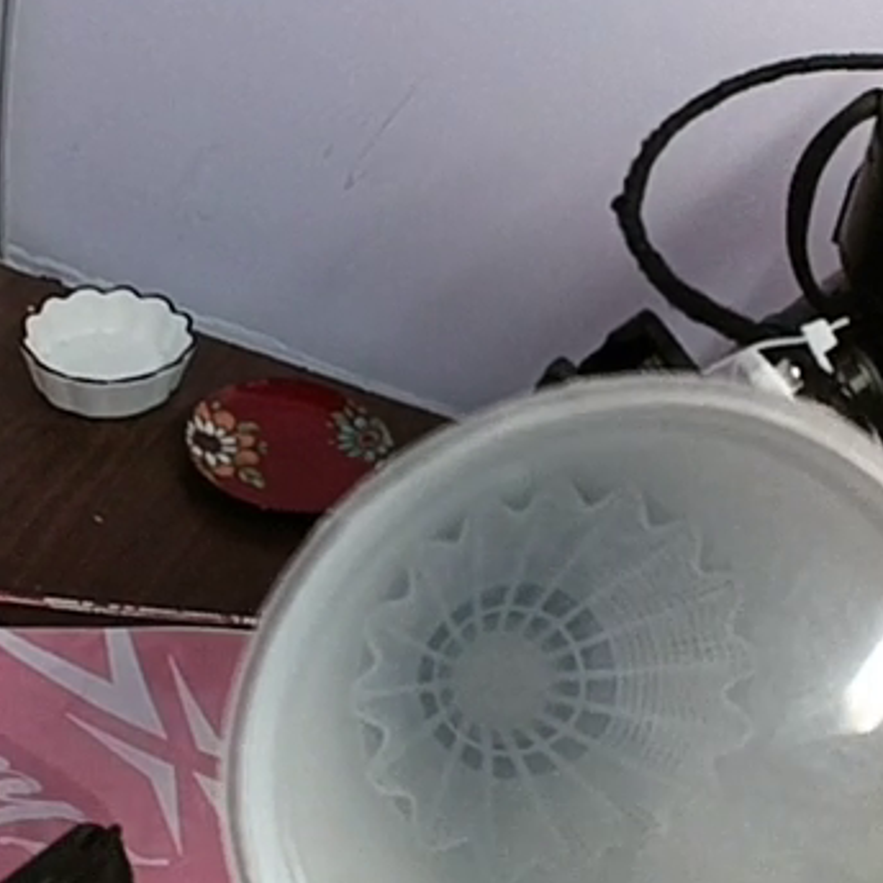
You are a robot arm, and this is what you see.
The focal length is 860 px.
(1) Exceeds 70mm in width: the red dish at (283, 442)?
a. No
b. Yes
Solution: b
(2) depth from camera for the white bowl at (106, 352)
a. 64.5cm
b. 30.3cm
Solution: a
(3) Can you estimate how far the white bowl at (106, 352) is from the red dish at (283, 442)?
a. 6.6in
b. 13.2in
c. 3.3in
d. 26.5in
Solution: a
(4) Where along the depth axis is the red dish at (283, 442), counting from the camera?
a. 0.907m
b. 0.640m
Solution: b
